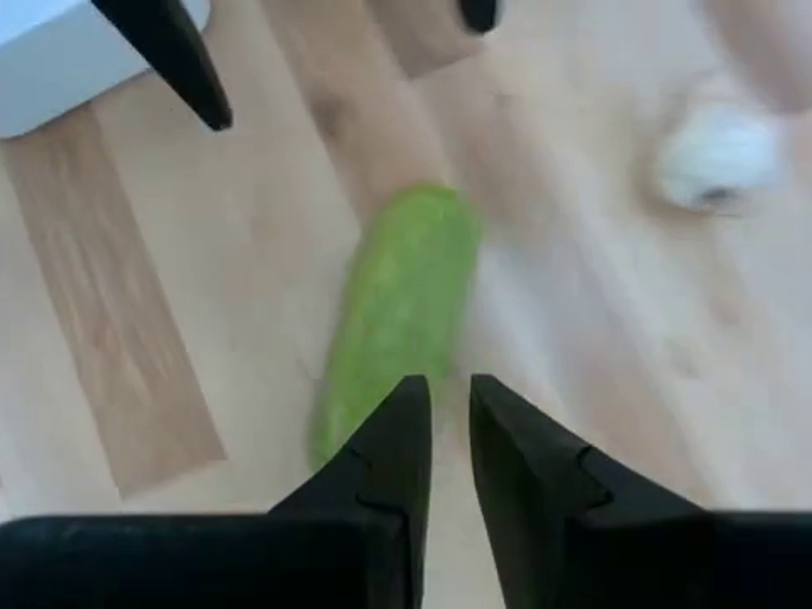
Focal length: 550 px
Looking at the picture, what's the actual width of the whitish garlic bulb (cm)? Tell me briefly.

Looks like 4.4 centimetres.

